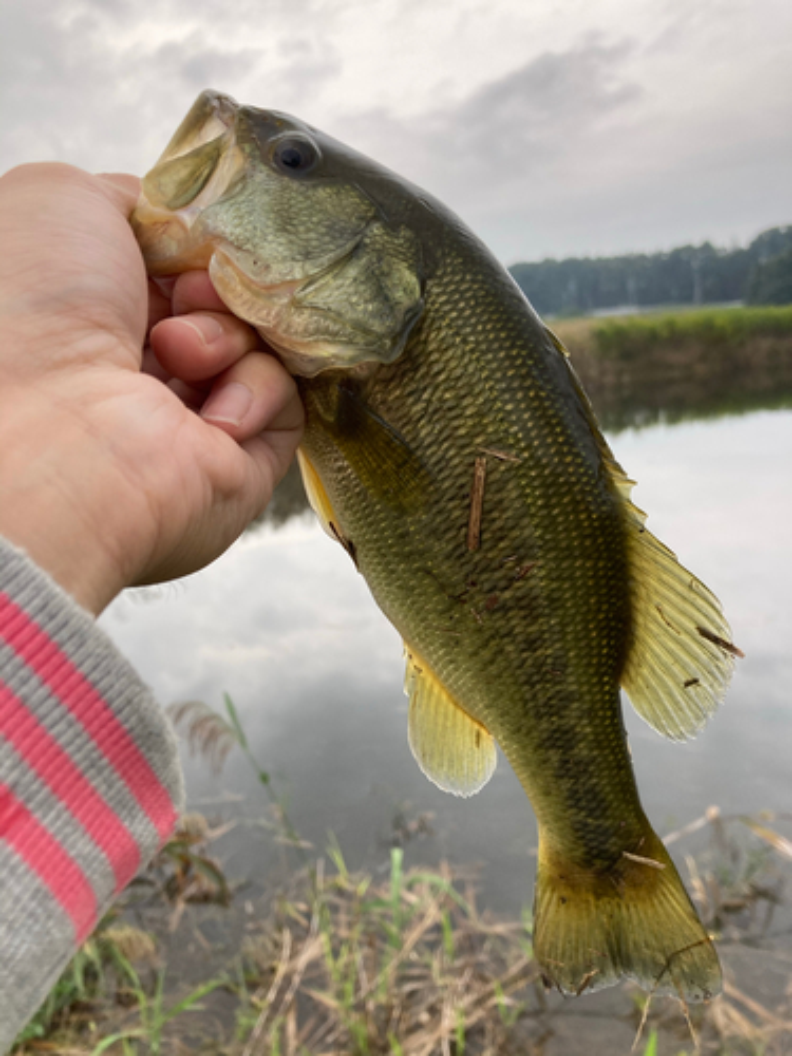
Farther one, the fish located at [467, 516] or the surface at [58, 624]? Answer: Of the pair the fish located at [467, 516] and the surface at [58, 624], the one farther out is the fish located at [467, 516].
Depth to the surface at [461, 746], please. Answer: The surface at [461, 746] appears at a camera distance of 25.2 centimeters.
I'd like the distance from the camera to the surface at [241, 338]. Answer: The distance between the lens and the surface at [241, 338] is 23.2 centimeters.
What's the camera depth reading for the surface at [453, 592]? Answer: The range from the camera to the surface at [453, 592] is 23.2 centimeters.
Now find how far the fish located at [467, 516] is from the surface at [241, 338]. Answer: The segment joining the surface at [241, 338] and the fish located at [467, 516] has a length of 7.3 centimeters.
